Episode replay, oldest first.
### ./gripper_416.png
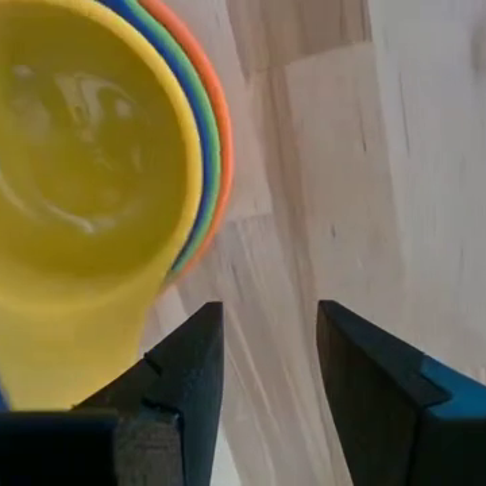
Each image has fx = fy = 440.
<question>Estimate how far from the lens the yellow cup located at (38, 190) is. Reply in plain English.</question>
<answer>The camera is separated from the yellow cup located at (38, 190) by 135 mm.</answer>
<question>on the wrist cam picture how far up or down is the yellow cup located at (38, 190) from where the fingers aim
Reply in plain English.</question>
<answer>The TCP, moving up or down in the tool frame to center on the yellow cup located at (38, 190), needs to go 23 mm up.</answer>
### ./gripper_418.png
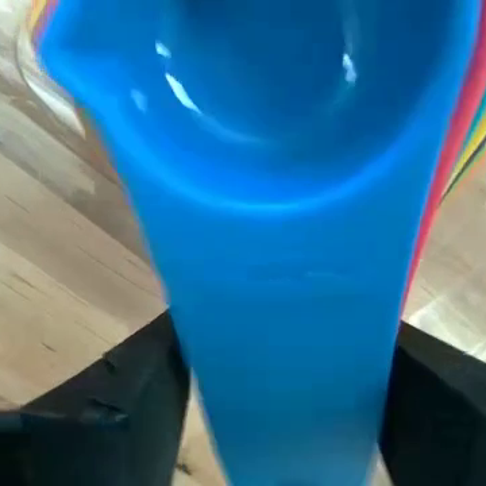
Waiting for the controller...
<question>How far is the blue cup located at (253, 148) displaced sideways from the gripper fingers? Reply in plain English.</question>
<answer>The off-center distance of the blue cup located at (253, 148) from the gripper centerline is 7 mm to the left.</answer>
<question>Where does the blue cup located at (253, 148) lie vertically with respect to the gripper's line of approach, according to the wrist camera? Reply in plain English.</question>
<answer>In the gripper's own frame, the blue cup located at (253, 148)'s up/down displacement from the approach line is 44 mm up.</answer>
